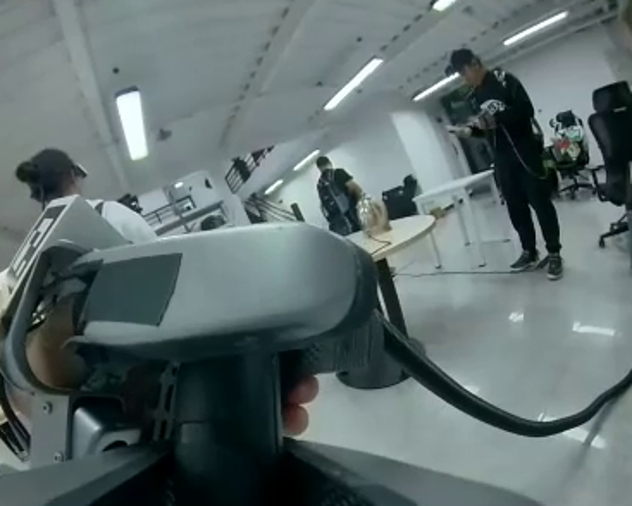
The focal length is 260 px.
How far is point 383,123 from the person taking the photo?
5.67m

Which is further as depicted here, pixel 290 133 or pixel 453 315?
pixel 290 133

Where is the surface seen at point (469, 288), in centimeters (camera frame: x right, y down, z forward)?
(128.3, 23.9, 216.4)

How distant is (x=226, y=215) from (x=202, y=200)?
1.675ft

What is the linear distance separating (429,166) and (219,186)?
4.40 meters

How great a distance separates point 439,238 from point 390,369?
10.202 ft

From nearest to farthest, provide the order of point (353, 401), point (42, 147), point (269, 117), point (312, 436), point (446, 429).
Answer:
point (446, 429)
point (312, 436)
point (353, 401)
point (42, 147)
point (269, 117)

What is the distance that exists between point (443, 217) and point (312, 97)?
3277mm

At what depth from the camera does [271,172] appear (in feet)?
17.62

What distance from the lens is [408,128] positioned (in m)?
5.68

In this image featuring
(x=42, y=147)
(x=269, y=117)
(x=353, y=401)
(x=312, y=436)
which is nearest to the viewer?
(x=312, y=436)

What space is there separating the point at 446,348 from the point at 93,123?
3.35m

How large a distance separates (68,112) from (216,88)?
5.655ft

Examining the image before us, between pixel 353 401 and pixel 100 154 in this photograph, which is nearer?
pixel 353 401

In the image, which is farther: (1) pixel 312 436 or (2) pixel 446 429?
(1) pixel 312 436

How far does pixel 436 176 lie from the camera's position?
5900 mm

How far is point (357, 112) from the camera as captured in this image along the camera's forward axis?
5874 millimetres

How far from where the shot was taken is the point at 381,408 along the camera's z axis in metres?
1.19

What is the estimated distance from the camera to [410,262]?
3410 millimetres

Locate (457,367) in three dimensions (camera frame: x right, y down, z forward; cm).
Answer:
(79.6, 56.6, 133.0)

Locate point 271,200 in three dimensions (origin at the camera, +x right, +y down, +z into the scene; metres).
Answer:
(-0.893, -1.113, 5.498)

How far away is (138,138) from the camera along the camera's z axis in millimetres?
2173

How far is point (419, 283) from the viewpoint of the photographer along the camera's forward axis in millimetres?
2673
